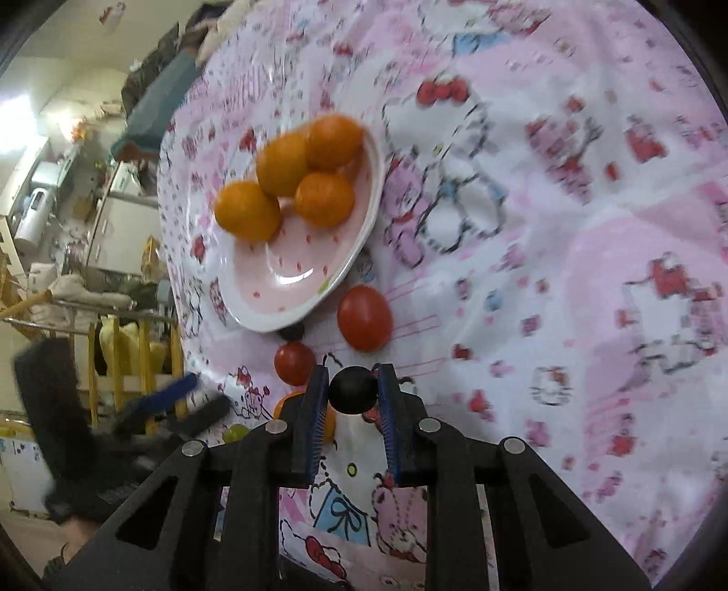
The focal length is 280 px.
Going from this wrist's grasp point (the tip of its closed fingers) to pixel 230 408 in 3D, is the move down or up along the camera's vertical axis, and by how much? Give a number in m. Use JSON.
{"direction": "down", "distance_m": 0.029}

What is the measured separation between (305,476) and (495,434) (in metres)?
0.087

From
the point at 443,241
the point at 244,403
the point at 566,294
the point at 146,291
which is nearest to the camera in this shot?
the point at 566,294

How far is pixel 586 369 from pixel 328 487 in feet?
0.574

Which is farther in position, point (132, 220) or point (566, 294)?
point (132, 220)

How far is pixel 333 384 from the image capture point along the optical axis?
11.7 cm

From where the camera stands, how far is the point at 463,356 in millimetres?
124

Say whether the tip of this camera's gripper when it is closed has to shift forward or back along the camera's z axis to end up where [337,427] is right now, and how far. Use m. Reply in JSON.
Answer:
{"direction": "forward", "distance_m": 0.049}

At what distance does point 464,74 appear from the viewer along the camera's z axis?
0.132m

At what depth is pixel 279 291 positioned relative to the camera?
23.5 cm

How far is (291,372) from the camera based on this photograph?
19.3 centimetres

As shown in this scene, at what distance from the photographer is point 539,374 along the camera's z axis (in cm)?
9.9

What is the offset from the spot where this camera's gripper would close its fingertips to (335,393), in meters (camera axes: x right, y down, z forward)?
(-0.009, 0.002, -0.014)

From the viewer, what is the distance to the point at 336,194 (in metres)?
0.185

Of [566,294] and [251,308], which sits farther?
[251,308]

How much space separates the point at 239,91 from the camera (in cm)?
35.8

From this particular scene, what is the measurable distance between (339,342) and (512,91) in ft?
0.665

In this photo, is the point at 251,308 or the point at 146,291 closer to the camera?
the point at 251,308

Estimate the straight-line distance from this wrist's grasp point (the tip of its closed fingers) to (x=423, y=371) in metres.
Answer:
0.039

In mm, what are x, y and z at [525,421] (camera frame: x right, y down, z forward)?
(74, 51, 96)

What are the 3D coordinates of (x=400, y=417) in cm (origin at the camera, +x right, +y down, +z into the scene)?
(1.5, 3.5, 8.1)

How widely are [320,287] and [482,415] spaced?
13.1 centimetres

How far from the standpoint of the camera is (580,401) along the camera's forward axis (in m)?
0.082

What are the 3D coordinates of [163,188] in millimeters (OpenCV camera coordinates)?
(-357, -215, 408)

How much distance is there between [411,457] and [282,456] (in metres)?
0.035

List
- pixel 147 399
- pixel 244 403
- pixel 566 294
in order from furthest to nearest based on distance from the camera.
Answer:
1. pixel 244 403
2. pixel 147 399
3. pixel 566 294

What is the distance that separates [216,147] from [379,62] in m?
0.312
